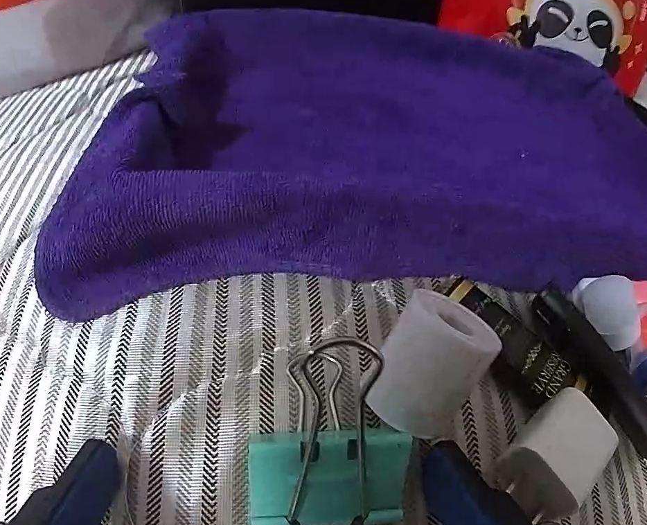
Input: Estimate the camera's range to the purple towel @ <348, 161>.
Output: 195mm
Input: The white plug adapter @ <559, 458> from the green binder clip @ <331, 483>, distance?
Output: 62mm
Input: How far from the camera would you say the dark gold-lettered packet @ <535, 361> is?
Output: 128mm
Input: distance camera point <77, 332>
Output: 127mm
